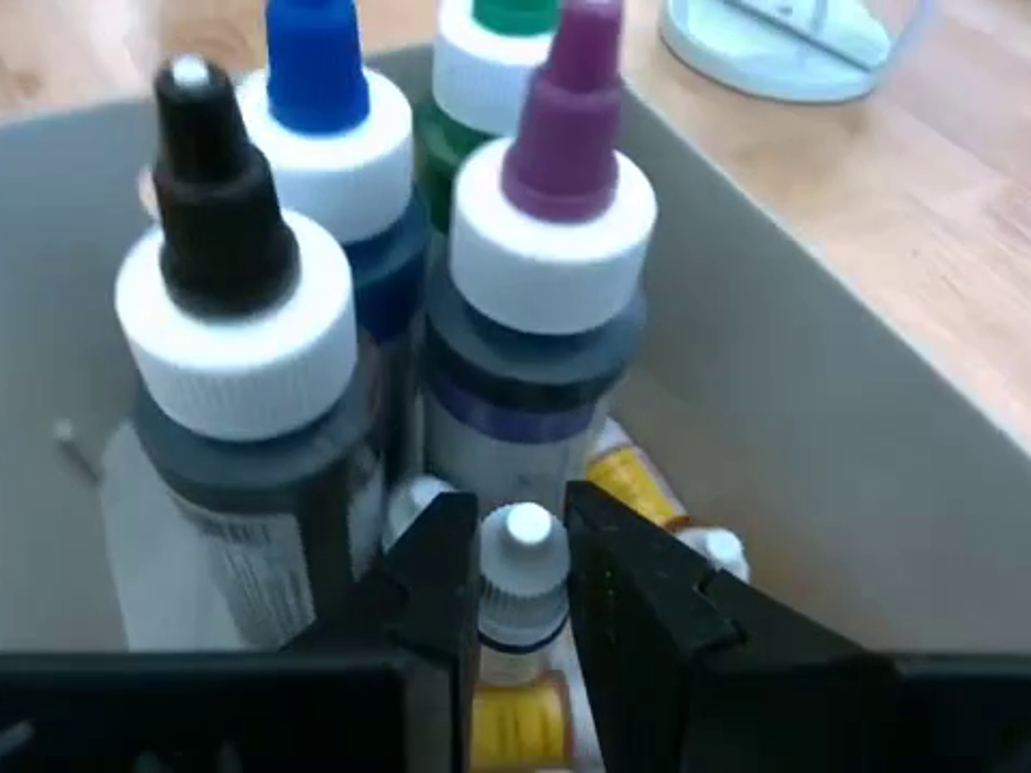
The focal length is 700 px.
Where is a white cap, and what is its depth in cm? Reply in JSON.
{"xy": [245, 374], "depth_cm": 7.7}
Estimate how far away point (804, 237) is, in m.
0.243
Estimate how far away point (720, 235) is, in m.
0.135
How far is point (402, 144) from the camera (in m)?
0.098
